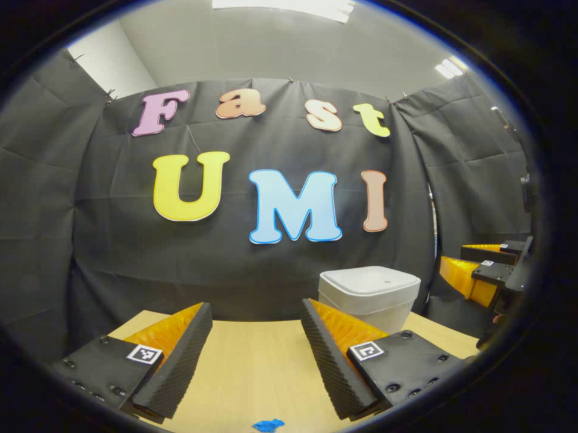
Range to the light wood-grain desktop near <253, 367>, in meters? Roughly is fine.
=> around 0.39 meters
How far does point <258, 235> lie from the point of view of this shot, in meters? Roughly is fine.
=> around 0.77 meters
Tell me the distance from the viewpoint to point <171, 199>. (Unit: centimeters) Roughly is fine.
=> around 70 centimeters
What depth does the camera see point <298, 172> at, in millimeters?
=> around 863 millimeters
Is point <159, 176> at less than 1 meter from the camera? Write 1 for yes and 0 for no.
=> 1
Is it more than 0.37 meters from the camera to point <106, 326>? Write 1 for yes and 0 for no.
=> 1
